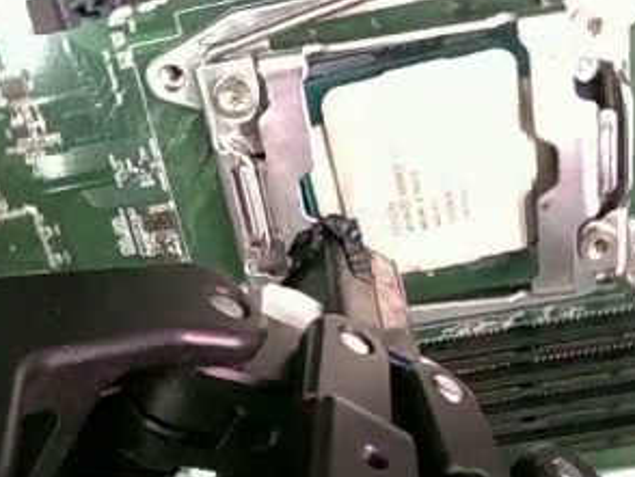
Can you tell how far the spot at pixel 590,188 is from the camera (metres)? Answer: about 0.176 m
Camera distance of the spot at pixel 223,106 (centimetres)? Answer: about 17.4 cm
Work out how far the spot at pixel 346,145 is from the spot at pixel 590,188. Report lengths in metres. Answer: about 0.050 m
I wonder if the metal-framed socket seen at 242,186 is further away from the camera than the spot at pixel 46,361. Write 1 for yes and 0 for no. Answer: 1
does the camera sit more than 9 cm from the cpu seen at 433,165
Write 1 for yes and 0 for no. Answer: 1
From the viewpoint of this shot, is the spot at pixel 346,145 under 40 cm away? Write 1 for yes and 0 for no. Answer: 1
